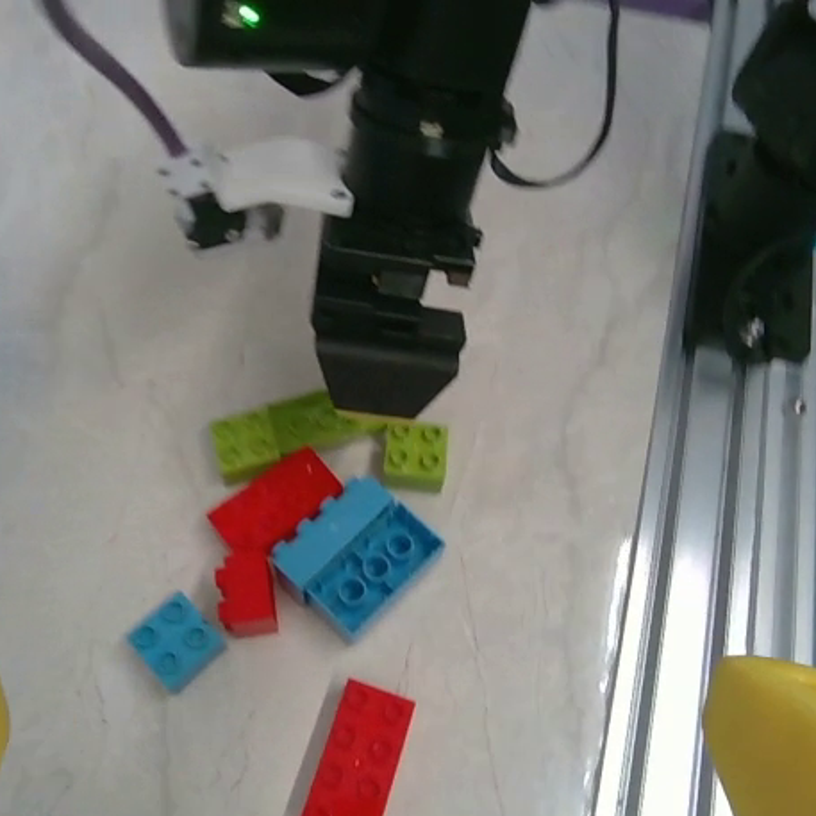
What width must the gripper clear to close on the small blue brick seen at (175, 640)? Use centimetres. 3.5 cm
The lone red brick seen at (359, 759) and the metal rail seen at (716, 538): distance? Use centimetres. 21.6 cm
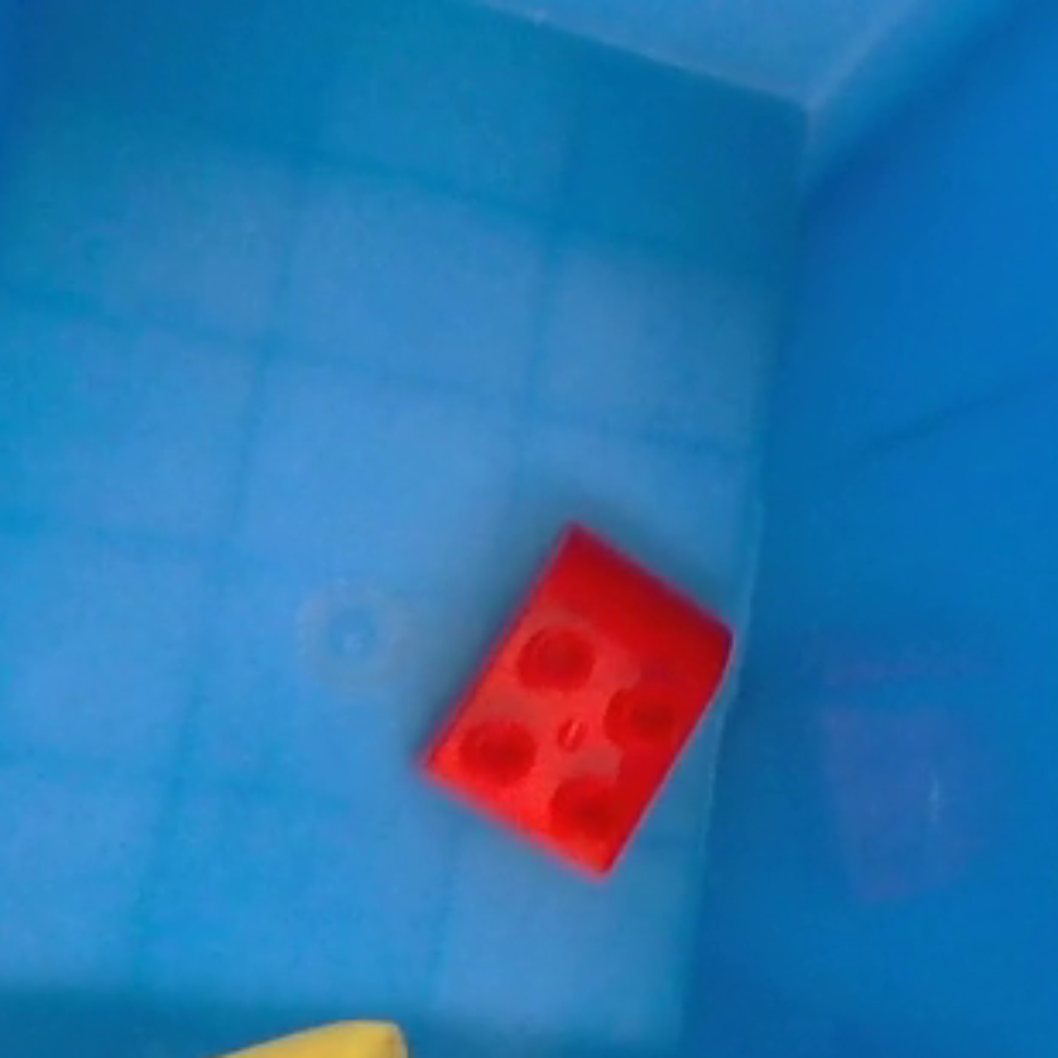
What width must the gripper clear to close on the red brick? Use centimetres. 3.3 cm
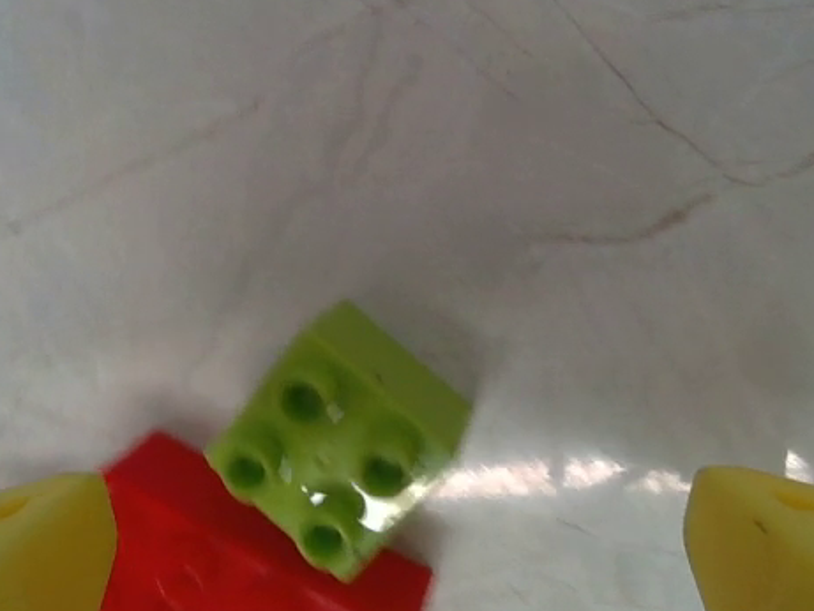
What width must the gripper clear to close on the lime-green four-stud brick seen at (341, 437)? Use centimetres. 3.1 cm
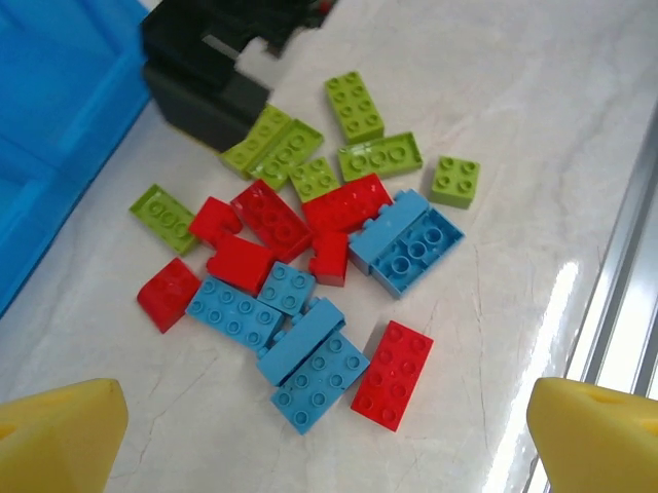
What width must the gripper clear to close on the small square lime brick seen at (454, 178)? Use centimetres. 3.2 cm
